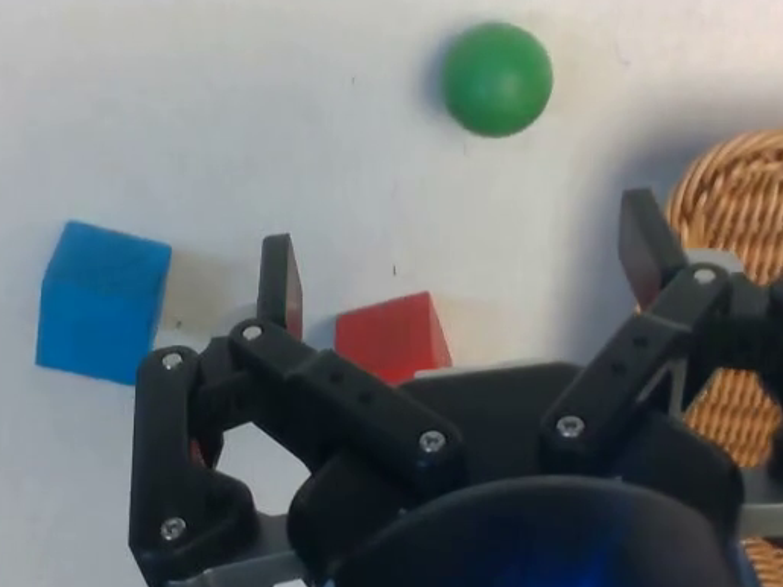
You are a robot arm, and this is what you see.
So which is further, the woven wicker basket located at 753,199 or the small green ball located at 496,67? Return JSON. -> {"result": "woven wicker basket"}
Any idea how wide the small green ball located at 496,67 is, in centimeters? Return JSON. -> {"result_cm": 4.1}
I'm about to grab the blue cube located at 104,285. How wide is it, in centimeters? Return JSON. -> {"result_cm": 5.1}
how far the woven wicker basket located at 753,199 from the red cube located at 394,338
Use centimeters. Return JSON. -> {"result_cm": 16.7}
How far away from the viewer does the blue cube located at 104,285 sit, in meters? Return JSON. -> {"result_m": 0.407}
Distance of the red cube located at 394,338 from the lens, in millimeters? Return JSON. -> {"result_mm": 436}
